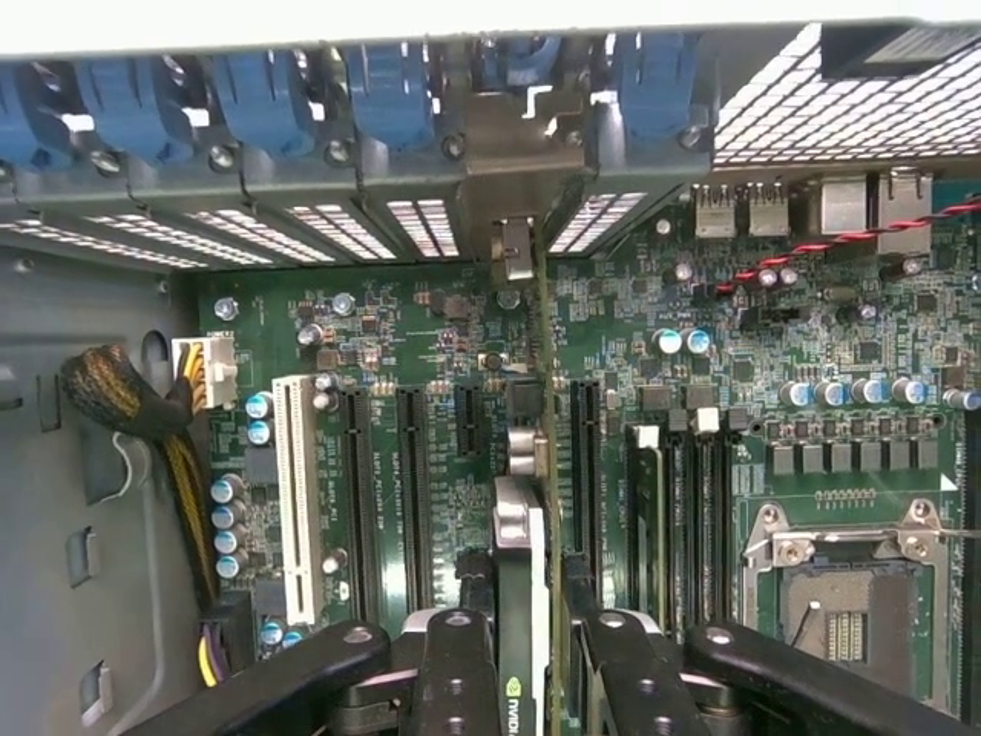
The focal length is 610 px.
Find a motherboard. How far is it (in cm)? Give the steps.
Pixel: (761, 468)
Edges: (229, 407), (965, 466)
Span in pixels = sqrt((965 - 229)^2 + (466 - 407)^2) = 738 px
Actual span: about 26.8 cm
Distance from the camera = focal length * actual span / span in pixels = 610 * 26.8 / 738 = 22.2 cm
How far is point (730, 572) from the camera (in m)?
0.219
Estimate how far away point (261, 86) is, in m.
0.089
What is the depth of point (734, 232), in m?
0.199
